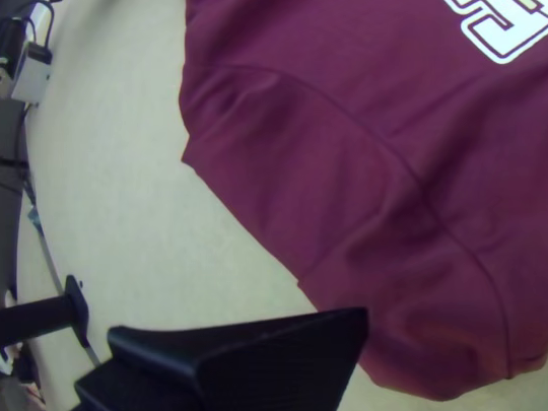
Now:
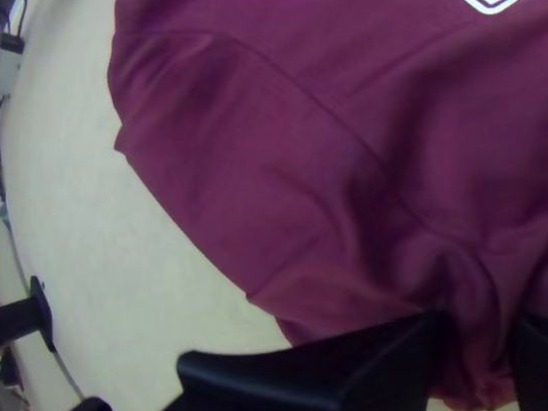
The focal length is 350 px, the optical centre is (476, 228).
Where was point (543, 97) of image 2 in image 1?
[542, 130]
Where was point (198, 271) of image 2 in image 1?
[259, 268]
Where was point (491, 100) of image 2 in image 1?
[503, 134]
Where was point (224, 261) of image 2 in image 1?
[287, 258]
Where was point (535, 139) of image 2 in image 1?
[536, 162]
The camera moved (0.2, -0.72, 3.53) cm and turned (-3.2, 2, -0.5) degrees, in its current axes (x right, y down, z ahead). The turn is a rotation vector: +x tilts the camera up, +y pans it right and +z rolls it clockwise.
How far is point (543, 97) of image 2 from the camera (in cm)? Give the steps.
Same point in image 1: (542, 130)
Lens distortion: too large to triangulate
Depth by eye ≈ 10.6 cm
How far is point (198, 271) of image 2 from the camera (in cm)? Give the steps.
Same point in image 1: (259, 268)
Lens distortion: too large to triangulate
Depth by eye ≈ 10.8 cm
